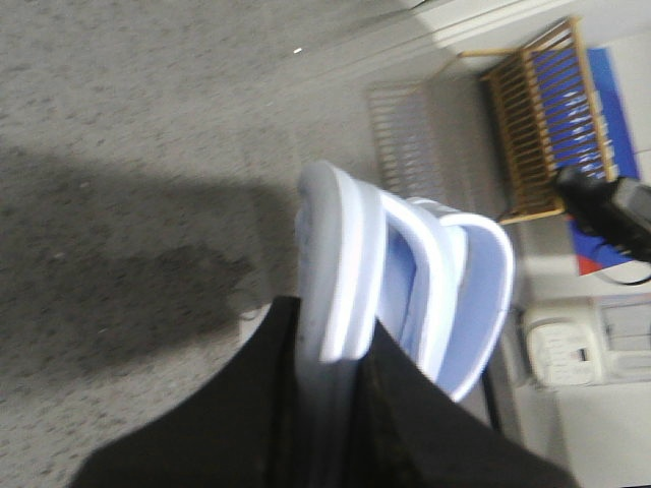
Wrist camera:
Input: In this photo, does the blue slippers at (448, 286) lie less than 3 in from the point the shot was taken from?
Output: No
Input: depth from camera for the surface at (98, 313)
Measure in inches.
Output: 10.1 in
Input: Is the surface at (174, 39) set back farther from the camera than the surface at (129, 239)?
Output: Yes
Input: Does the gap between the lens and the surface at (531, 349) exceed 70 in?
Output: No
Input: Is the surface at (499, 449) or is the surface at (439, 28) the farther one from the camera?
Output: The surface at (439, 28)
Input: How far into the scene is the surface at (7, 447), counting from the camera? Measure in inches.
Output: 8.2 in
